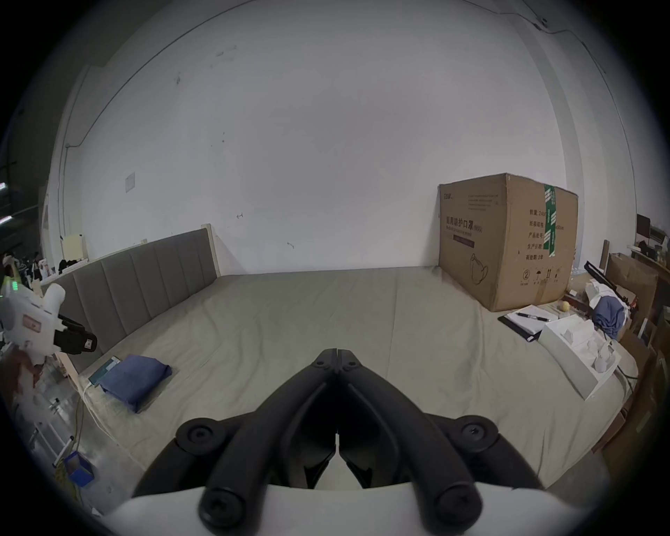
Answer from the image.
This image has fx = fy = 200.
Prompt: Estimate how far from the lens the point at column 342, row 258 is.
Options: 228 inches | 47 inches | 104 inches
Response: 47 inches

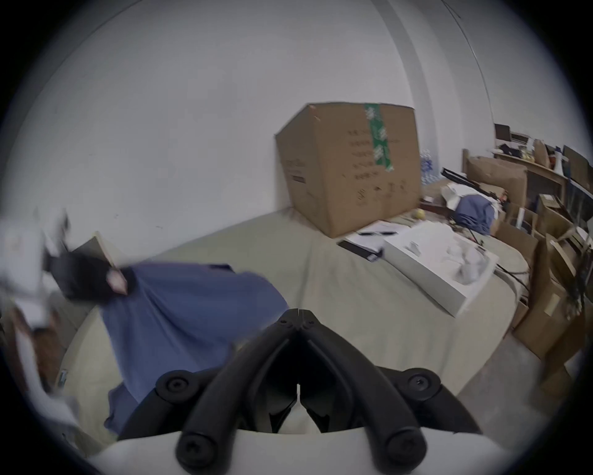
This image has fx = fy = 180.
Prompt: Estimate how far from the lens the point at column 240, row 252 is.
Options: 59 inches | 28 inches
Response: 28 inches

